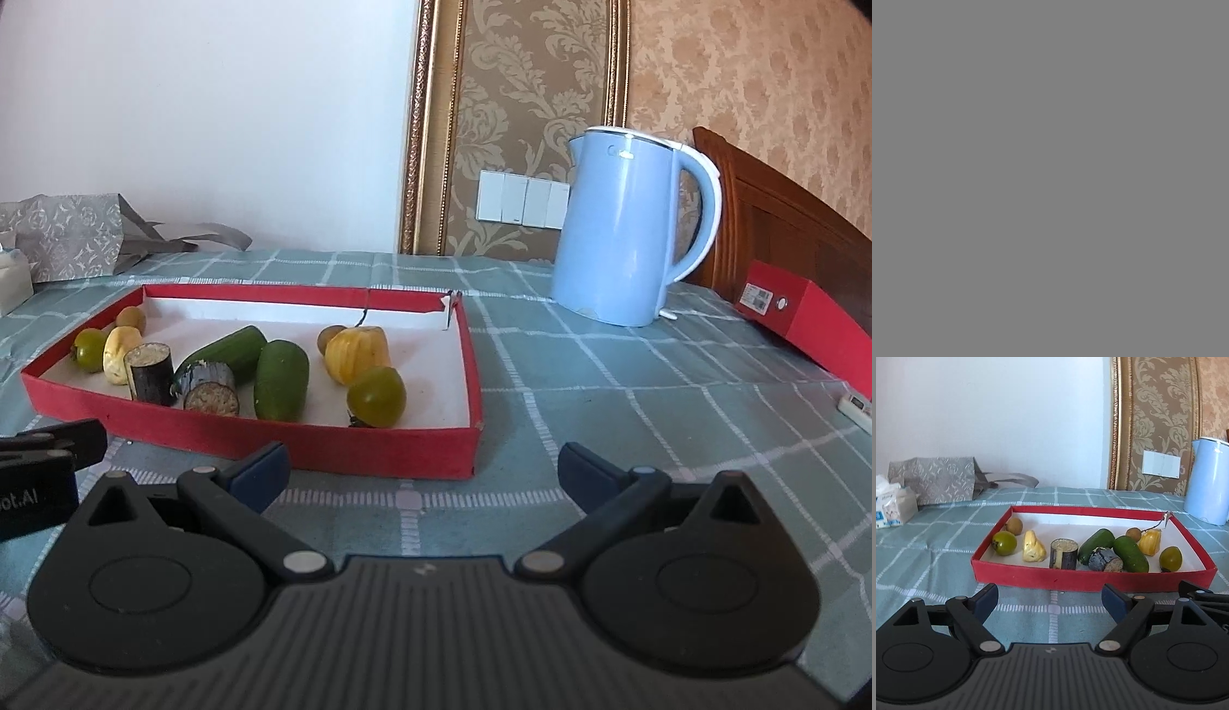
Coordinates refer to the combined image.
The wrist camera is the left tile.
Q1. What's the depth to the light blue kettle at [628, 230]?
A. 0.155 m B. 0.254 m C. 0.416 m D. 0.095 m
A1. C.

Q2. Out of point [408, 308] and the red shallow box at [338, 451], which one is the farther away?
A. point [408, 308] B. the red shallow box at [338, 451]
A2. A.

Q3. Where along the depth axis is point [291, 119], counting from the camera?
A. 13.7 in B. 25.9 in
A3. B.

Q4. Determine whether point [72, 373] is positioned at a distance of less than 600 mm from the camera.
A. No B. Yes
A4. B.

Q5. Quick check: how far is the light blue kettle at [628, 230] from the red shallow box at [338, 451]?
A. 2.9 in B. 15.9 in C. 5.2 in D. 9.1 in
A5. B.

